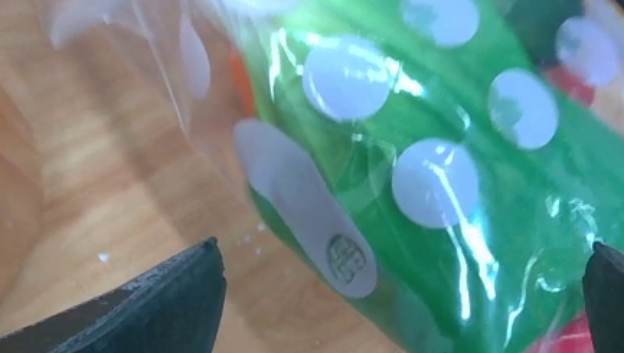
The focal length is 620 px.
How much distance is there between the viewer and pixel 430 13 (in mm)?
188

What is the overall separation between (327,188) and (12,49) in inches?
7.44

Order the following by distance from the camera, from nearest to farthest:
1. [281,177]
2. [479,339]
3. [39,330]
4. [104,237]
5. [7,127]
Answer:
[39,330] < [479,339] < [281,177] < [7,127] < [104,237]

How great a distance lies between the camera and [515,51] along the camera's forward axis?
0.19 meters

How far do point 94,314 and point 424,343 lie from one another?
0.10 meters

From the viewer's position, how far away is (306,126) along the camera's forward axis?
7.14 inches

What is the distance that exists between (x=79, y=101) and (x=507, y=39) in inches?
7.72

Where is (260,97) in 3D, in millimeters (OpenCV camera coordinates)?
(-15, -23, 190)

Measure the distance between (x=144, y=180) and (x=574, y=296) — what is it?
0.635 feet

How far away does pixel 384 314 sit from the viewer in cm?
18.7

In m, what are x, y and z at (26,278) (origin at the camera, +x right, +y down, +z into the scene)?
(-0.116, 0.043, 0.277)

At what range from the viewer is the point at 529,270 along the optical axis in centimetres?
17.1

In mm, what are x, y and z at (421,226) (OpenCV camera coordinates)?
(31, 14, 172)

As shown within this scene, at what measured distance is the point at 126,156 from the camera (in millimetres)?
293

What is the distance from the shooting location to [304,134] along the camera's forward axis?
182 mm

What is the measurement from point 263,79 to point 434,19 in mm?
55

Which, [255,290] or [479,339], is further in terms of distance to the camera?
[255,290]

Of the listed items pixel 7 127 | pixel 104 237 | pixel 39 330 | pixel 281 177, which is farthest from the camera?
pixel 104 237

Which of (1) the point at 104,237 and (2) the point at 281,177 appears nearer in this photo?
(2) the point at 281,177

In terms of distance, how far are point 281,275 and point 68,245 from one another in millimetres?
90

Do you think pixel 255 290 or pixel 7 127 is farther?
pixel 255 290

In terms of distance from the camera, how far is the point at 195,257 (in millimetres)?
135

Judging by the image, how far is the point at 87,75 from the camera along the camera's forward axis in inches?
11.82
